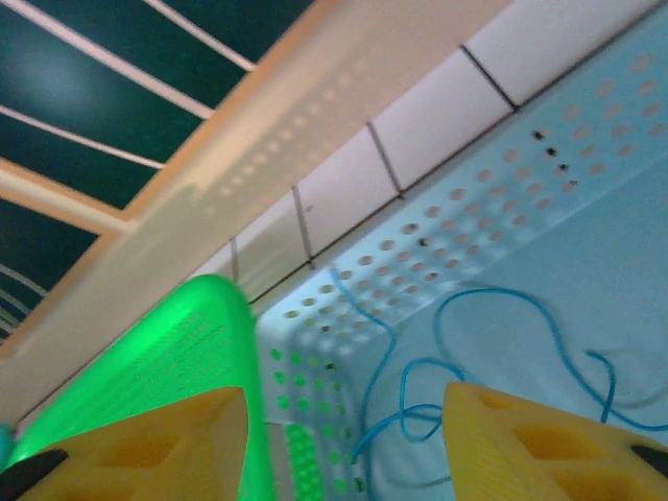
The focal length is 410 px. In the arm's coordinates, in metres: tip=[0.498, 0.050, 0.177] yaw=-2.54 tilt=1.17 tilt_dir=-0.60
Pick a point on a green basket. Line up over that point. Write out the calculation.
Green basket: pixel (191, 349)
Going straight down, the gripper lands at: (553, 460)
Error right in the image ≈ -0.232 m
Error up in the image ≈ 0.094 m
Image right, in the arm's axes = (cos(yaw), sin(yaw)) = (cos(-2.54), sin(-2.54)) = (-0.824, -0.566)
Image up, in the arm's axes = (-sin(yaw), cos(yaw)) = (0.566, -0.824)
Move = error right × image right + error up × image up = -0.232 × (-0.824, -0.566) + 0.094 × (0.566, -0.824) = (0.244, 0.054) m
Goal = tip + move = (0.498, 0.050) + (0.244, 0.054) = (0.742, 0.104) m
Length of the move = √(0.244² + 0.054²) = 0.250 m
Already lined up (within 0.02 m)? 0.250 ≥ 0.02, so no
